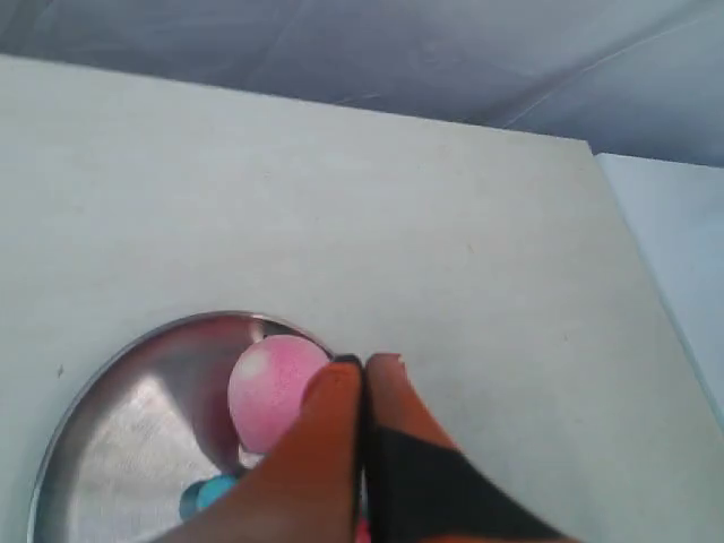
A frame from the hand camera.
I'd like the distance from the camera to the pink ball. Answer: 373 millimeters.
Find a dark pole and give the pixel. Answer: I can't spot any dark pole.
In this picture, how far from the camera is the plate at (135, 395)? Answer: 383 millimeters.
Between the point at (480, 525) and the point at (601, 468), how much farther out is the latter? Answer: 590 millimeters.
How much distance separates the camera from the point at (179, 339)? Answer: 410 millimeters.
